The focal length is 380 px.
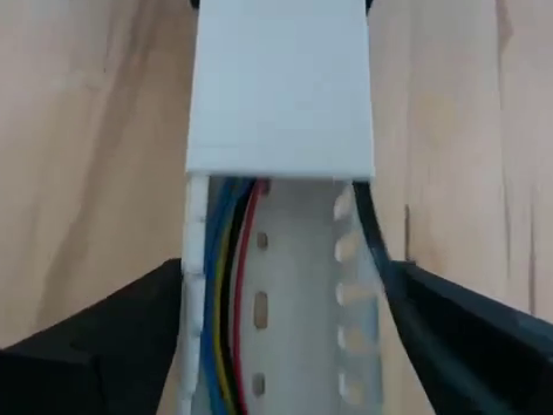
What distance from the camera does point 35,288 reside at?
122 mm

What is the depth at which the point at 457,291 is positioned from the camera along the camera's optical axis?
0.085m

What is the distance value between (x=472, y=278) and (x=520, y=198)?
0.043 m

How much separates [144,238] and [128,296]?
6.2 centimetres

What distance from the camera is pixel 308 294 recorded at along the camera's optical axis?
0.137 m

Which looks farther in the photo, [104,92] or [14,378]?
[104,92]

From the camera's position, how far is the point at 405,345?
0.086 meters

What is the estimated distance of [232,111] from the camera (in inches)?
4.02

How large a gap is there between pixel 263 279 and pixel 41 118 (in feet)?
0.338

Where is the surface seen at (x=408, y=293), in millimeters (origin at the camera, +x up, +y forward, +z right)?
(-19, 87, 29)

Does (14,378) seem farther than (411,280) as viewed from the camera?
No

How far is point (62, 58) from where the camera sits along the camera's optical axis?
143 millimetres

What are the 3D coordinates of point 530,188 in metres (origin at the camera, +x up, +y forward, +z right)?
(0.008, 0.174, 0.109)

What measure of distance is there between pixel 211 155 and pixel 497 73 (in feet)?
0.507

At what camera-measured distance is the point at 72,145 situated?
0.136 m

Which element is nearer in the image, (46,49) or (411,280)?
(411,280)

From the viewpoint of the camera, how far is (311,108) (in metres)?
0.105

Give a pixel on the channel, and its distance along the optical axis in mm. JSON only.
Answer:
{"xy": [272, 314], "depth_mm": 133}
